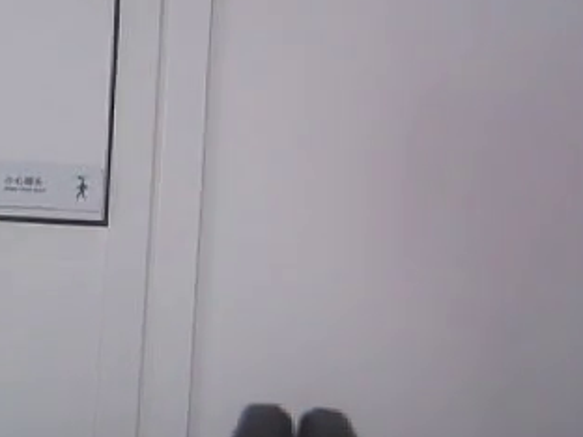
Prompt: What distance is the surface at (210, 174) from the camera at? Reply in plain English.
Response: The surface at (210, 174) appears at a camera distance of 117.3 cm.

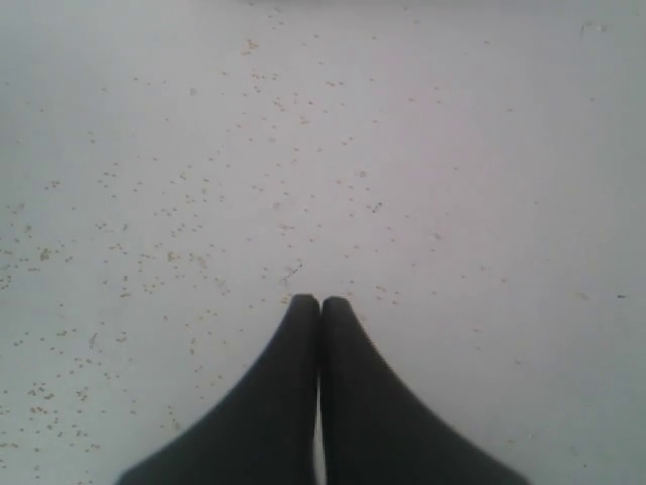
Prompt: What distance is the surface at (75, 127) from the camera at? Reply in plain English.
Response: The surface at (75, 127) appears at a camera distance of 32.5 cm.

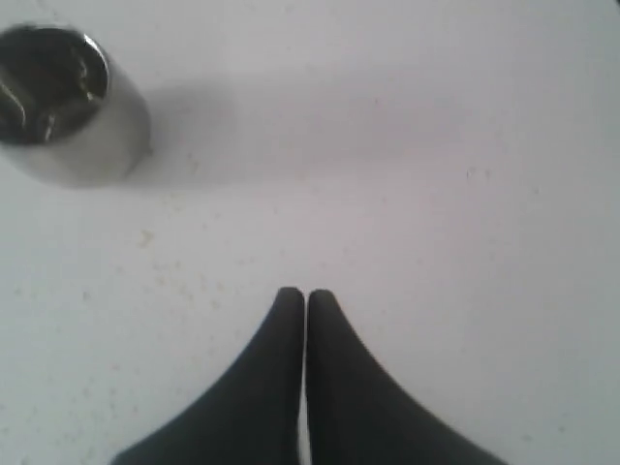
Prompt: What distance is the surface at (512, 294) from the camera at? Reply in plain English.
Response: The surface at (512, 294) appears at a camera distance of 29.1 cm.

